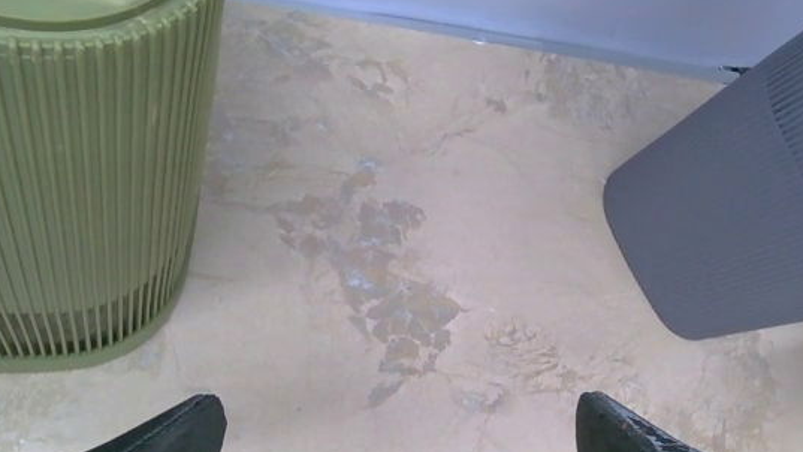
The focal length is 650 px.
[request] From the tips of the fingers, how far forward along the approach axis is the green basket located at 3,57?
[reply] 2.4 in.
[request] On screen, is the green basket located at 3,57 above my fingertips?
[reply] Yes.
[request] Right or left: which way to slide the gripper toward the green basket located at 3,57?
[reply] Left.
